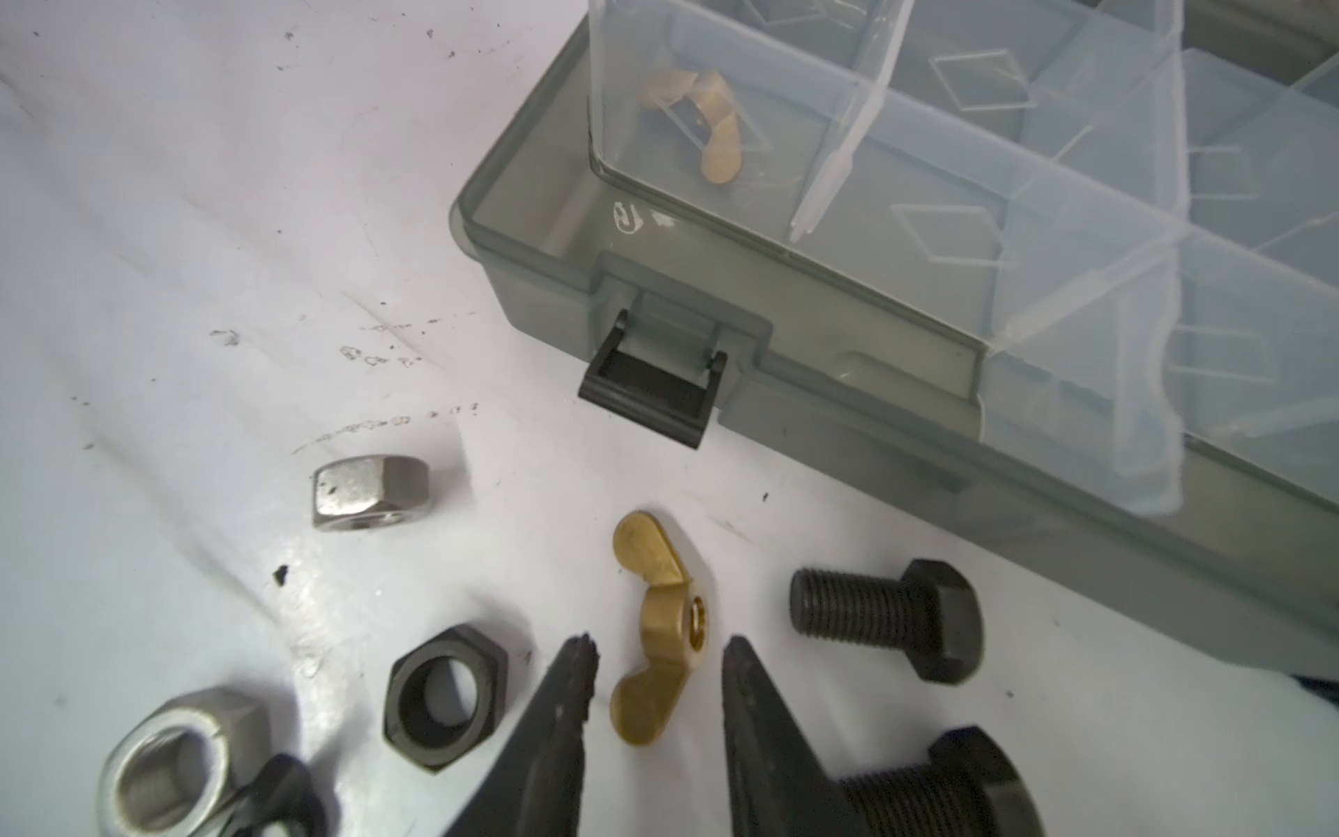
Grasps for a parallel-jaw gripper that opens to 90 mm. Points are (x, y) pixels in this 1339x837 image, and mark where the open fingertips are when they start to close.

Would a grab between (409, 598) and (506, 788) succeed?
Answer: Yes

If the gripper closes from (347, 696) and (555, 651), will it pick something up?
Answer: Yes

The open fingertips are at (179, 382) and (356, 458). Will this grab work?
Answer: No

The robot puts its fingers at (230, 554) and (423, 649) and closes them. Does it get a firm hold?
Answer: No

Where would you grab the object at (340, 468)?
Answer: [[391, 428], [395, 574]]

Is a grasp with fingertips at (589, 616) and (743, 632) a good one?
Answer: Yes

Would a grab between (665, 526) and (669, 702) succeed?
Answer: No

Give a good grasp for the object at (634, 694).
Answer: [[600, 614], [732, 620]]

